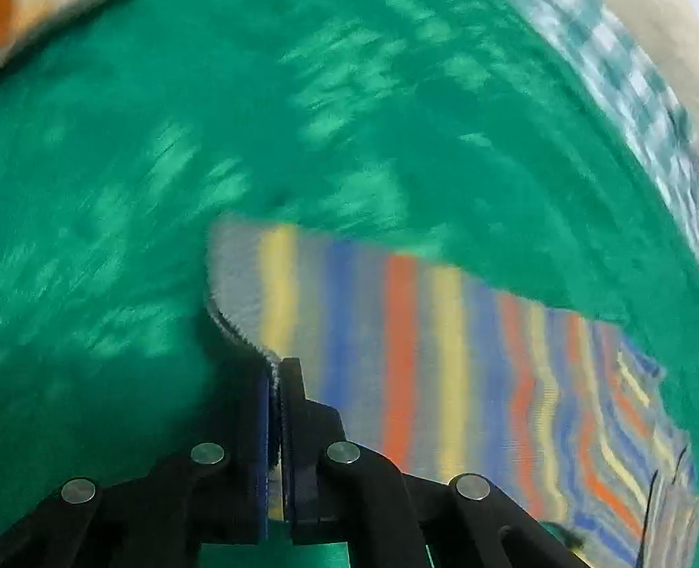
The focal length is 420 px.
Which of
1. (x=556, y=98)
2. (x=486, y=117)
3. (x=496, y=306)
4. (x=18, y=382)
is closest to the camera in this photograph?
(x=18, y=382)

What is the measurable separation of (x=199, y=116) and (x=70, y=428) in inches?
5.24

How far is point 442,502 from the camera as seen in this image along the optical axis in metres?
0.074

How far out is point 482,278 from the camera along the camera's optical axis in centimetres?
21.4

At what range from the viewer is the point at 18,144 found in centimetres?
10.9

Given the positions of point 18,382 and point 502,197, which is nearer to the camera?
point 18,382

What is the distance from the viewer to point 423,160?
22.8 cm

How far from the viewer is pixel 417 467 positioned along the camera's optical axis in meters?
0.150

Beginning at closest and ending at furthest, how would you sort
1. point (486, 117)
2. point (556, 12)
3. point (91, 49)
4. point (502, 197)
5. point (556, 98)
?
point (91, 49) → point (502, 197) → point (486, 117) → point (556, 98) → point (556, 12)

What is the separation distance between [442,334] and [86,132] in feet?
0.557

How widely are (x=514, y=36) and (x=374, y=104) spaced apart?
45.8cm

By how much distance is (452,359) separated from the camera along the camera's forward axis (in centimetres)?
17.9

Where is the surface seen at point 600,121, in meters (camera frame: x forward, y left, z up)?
(0.598, -0.457, 0.270)

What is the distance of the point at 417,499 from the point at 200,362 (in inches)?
3.22

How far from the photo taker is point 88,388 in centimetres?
10.2

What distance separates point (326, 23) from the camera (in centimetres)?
24.1

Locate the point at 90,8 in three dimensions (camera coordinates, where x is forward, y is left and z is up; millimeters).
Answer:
(144, 123, 140)

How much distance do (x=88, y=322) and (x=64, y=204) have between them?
0.142ft

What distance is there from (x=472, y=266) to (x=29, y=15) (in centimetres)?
23.7

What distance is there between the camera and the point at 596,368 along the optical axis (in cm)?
26.4

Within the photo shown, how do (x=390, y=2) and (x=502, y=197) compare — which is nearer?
(x=502, y=197)

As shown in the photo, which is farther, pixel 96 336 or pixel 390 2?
pixel 390 2

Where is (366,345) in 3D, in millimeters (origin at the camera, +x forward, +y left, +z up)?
(158, -7, -23)
